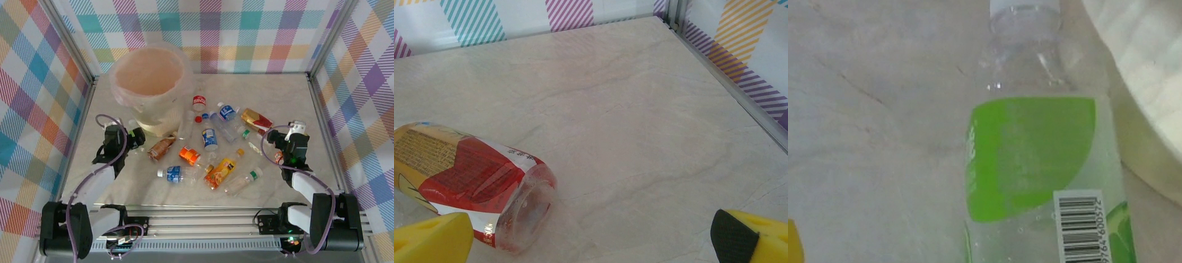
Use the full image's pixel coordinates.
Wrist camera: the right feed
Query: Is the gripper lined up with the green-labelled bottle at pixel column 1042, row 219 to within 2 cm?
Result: no
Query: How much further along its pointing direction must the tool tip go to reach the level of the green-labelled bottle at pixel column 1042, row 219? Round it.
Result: 4 cm
